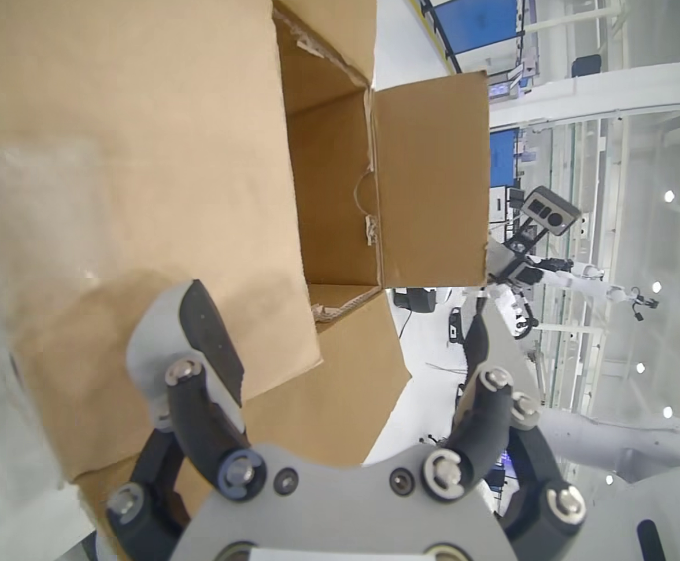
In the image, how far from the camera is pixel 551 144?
6.180 meters

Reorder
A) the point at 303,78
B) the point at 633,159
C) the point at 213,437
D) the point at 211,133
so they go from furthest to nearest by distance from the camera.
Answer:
the point at 633,159 → the point at 303,78 → the point at 211,133 → the point at 213,437

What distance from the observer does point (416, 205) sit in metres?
0.310

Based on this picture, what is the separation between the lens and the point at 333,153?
0.332 meters

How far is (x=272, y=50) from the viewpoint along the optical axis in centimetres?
16.2

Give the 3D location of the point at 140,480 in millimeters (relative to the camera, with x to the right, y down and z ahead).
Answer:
(-53, 53, 70)

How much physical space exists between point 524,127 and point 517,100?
740 millimetres

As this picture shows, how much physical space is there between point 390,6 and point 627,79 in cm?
526.9

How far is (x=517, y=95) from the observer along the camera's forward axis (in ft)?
17.457

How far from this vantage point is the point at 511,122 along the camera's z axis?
560.9 centimetres

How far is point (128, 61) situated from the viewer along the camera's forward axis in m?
0.105

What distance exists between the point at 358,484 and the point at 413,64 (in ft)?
12.053

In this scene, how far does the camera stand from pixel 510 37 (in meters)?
3.496

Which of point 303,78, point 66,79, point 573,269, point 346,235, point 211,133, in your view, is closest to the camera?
point 66,79

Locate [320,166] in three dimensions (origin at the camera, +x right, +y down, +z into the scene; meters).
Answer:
(-0.024, -0.142, 0.344)

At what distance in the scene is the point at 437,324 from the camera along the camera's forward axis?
3.933 metres

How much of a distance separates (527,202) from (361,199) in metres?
0.233

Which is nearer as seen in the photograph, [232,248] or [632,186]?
[232,248]

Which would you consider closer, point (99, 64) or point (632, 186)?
point (99, 64)

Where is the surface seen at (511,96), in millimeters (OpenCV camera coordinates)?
(3474, -3751, 5392)

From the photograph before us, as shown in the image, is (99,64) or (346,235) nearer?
(99,64)

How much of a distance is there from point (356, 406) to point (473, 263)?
7.76 inches

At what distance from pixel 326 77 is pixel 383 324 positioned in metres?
0.264
